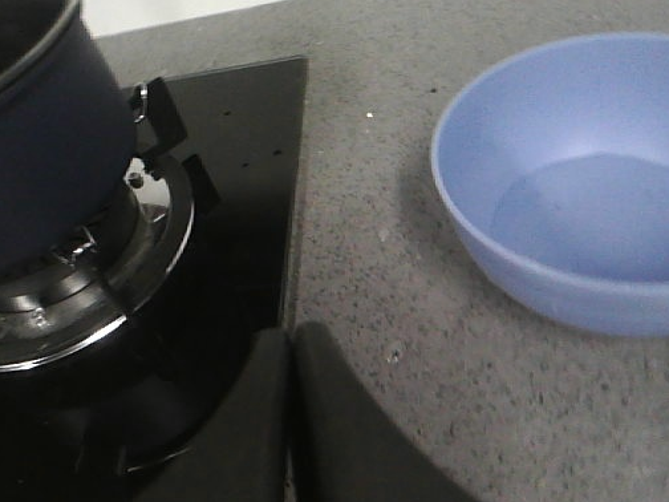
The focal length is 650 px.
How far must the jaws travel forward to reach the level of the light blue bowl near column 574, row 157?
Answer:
about 22.8 centimetres
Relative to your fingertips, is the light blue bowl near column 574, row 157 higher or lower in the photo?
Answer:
higher
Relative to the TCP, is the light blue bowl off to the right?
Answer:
yes
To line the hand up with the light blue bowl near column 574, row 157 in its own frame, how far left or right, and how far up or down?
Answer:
right 14.8 centimetres; down 3.0 centimetres
